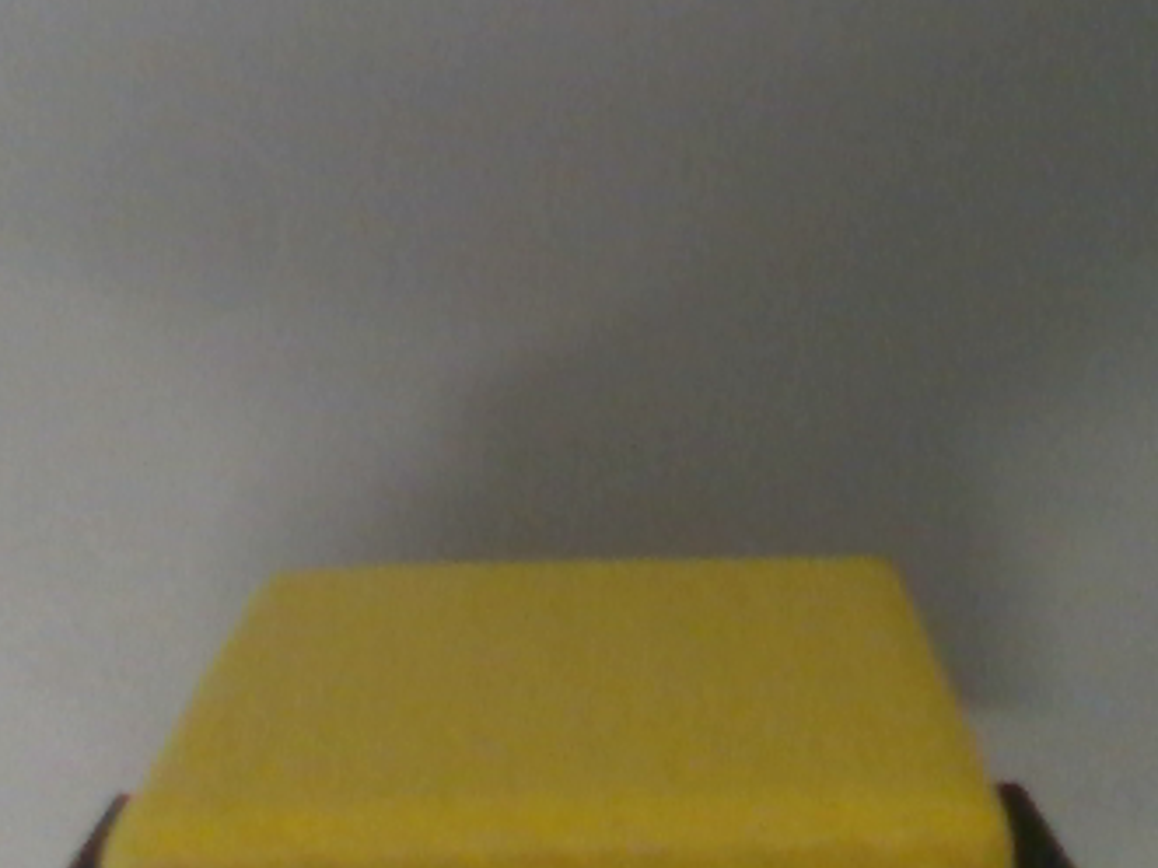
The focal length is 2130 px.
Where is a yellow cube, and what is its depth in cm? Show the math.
Pixel: (449, 754)
Endpoints: (162, 754), (974, 754)
Size in the image = 974 - 162 = 812 px
True size ≈ 4.2 cm
Depth = focal length * true size / size in the image = 2130 * 4.2 / 812 = 11.0 cm
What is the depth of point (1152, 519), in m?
0.157
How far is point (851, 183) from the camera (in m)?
0.156
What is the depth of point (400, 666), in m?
0.123
